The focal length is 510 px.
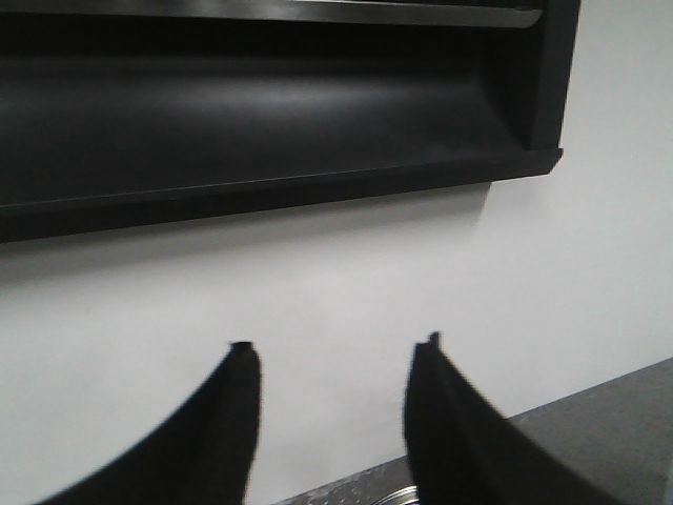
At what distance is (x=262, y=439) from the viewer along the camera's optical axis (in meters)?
0.468

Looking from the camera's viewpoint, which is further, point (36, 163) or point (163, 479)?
point (36, 163)

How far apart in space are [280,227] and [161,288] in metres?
0.102

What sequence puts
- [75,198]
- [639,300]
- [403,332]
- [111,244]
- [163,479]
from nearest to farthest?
1. [163,479]
2. [75,198]
3. [111,244]
4. [403,332]
5. [639,300]

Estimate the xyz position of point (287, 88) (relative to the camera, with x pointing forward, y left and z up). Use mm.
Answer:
(366, 35, 100)

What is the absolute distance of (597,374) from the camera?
0.653 metres

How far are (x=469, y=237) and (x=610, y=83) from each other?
0.214 meters

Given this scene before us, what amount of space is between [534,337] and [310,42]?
41.1cm

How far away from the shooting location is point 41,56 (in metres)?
0.305

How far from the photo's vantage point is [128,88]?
1.058 ft

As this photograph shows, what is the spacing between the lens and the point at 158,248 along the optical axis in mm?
384

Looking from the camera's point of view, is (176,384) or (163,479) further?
(176,384)

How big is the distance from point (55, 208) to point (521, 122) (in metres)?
0.342

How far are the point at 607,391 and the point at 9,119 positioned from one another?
672mm

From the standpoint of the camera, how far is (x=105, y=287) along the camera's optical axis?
374mm

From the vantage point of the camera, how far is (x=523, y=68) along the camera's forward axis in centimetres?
41.0

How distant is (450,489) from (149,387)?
377 mm

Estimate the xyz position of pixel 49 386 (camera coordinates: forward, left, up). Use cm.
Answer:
(37.5, 20.7, -11.3)

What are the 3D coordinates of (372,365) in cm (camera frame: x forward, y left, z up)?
(50.0, -3.4, -13.2)

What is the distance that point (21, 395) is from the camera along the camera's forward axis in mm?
367

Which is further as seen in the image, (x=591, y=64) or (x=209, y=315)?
(x=591, y=64)

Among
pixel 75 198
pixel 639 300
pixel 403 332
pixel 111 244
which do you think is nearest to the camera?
pixel 75 198

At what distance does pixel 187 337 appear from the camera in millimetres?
411
